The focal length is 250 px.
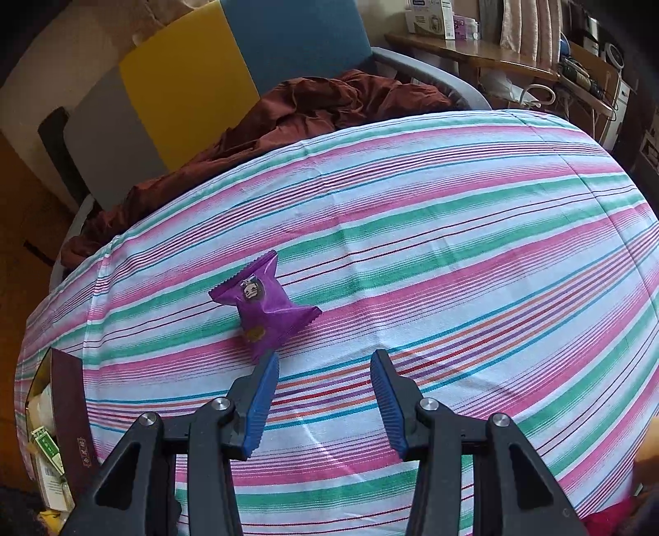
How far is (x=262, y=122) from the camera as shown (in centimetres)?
35.4

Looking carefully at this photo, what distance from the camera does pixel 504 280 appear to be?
0.16 m

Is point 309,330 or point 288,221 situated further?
point 288,221

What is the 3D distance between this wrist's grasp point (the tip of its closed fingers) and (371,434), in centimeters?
5.9

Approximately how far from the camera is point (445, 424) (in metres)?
0.07

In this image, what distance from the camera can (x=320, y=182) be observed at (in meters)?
0.24

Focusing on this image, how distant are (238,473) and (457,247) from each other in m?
0.23

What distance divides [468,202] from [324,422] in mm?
212

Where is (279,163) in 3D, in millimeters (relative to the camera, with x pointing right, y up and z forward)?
(-52, 146, 270)

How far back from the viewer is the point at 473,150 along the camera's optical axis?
221 millimetres

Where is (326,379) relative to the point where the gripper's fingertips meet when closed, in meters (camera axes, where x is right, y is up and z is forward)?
(0.001, -0.022, 0.026)

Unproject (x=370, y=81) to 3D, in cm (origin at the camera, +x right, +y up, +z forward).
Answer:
(9.3, 41.8, 38.4)

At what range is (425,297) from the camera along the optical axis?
0.17 m

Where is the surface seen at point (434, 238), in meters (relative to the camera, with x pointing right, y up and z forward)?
(0.087, 0.039, 0.185)

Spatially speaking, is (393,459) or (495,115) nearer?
(393,459)

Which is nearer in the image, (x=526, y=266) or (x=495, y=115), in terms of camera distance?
(x=526, y=266)

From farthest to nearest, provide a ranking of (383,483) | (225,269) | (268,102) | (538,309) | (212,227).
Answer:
(268,102), (212,227), (225,269), (538,309), (383,483)

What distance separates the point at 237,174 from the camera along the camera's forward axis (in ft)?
0.93

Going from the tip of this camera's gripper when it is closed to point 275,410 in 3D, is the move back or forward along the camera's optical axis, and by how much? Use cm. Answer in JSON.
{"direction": "forward", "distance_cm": 2.3}

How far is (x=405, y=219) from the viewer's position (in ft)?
0.65

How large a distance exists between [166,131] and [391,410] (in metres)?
0.90

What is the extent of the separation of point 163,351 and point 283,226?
159 millimetres

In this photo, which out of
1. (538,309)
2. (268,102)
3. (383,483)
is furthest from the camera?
(268,102)

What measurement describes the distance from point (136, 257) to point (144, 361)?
0.14 metres

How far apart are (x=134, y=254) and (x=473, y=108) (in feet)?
1.96

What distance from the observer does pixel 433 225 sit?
19.0cm

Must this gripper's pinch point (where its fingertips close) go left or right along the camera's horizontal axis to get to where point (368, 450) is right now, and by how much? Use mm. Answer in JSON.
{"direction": "right", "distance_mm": 26}
